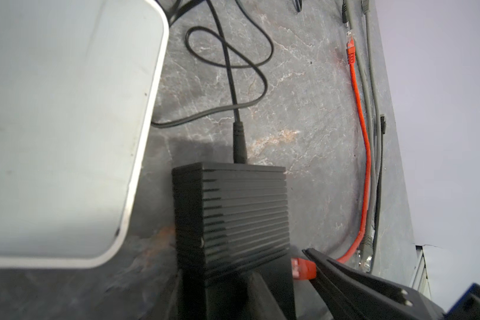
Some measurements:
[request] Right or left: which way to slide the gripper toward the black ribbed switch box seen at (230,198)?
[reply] It's right for the black ribbed switch box seen at (230,198).
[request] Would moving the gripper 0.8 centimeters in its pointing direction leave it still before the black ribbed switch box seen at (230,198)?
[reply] Yes
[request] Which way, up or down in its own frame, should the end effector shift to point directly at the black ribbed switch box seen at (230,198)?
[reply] In the gripper's own frame, pointing straight at the black ribbed switch box seen at (230,198) requires the gripper to move up.
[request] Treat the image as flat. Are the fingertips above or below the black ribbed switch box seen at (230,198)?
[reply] In the image, the fingertips are below the black ribbed switch box seen at (230,198).
